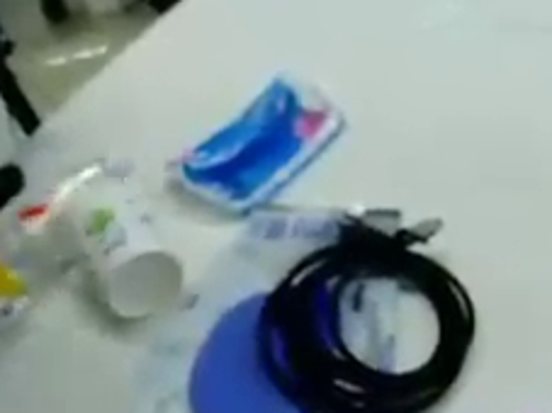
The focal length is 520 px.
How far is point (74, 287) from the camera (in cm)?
37.9
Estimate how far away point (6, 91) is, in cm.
69.9
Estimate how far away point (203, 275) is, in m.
0.344
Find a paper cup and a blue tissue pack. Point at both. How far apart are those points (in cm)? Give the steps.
Paper cup: pixel (105, 222), depth ≈ 32.2 cm
Blue tissue pack: pixel (239, 168), depth ≈ 39.6 cm
Offset in the image plane ≈ 9.4 cm
Depth offset = 39.6 - 32.2 = 7.4 cm
Distance = √(offset in the image plane² + depth offset²) = √(9.4² + 7.4²) = 12.0 cm
